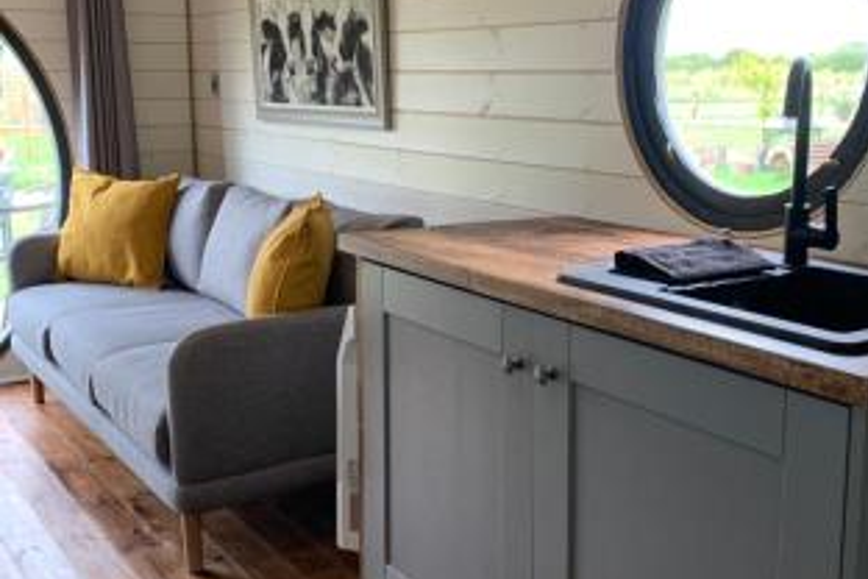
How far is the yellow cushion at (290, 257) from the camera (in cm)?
304.7
